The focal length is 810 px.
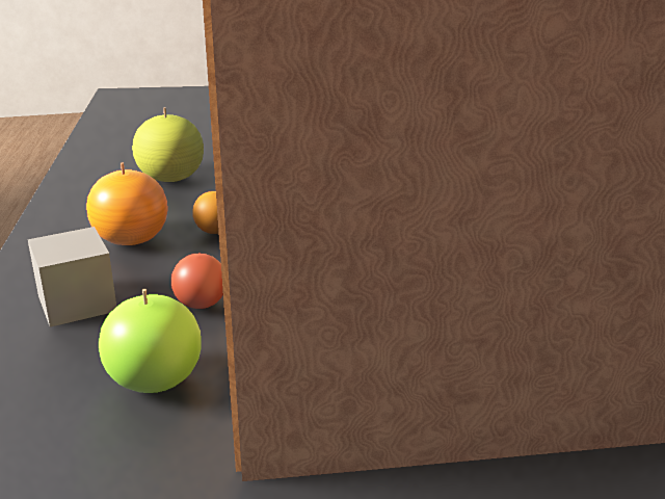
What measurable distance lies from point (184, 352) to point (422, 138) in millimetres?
224

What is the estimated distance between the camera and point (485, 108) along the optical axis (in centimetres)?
37.7

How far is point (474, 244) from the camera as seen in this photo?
0.410 meters

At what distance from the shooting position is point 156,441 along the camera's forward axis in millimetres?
492

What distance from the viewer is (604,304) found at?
438 millimetres

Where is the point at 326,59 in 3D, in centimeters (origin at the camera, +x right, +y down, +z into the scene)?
(-0.3, -8.4, 35.7)

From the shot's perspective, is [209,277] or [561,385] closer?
[561,385]

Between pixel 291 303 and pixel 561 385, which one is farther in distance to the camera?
pixel 561 385

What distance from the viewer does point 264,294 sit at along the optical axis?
0.407 m

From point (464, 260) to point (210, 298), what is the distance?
25.7 centimetres

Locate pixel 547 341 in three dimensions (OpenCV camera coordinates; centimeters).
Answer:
(11.8, 5.1, 44.4)

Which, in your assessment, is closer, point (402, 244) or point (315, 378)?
point (402, 244)

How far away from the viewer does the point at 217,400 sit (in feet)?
1.730

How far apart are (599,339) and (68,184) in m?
0.601

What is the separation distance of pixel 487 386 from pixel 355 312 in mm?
94

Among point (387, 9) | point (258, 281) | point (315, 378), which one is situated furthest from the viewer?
point (315, 378)

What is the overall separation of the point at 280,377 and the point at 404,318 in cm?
7.4

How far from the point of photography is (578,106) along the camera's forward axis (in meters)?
0.383

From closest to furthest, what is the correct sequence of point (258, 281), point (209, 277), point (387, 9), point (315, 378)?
point (387, 9) → point (258, 281) → point (315, 378) → point (209, 277)

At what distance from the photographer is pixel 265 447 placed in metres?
0.452

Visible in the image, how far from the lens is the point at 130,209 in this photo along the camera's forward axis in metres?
0.688

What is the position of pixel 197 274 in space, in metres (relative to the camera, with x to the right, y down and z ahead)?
(-0.101, 0.019, 0.604)

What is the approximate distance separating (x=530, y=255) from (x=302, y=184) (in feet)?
0.414
